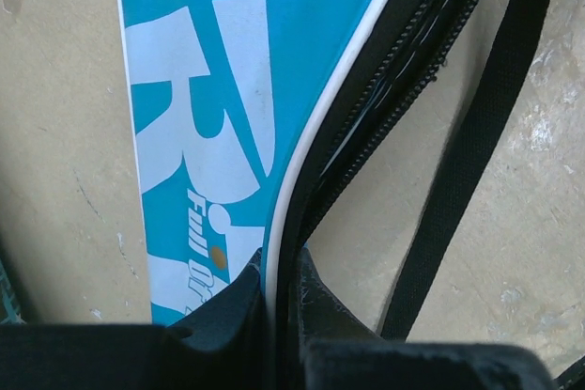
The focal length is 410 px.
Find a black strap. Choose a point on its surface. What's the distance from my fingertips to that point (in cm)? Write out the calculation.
Where the fingertips would meet: at (287, 257), depth ≈ 14.8 cm
Black strap: at (475, 140), depth ≈ 20.5 cm
Ahead = object depth - fingertip depth = 20.5 - 14.8 = 5.7 cm
Right of the fingertips ≈ 9.3 cm
Down from the fingertips ≈ -5.0 cm
Distance = sqrt(ahead^2 + right^2 + down^2) = sqrt(5.7^2 + 9.3^2 + (-5.0)^2) = 12.0 cm
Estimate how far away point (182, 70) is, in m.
0.182
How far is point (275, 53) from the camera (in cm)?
15.0
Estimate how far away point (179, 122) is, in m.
0.190
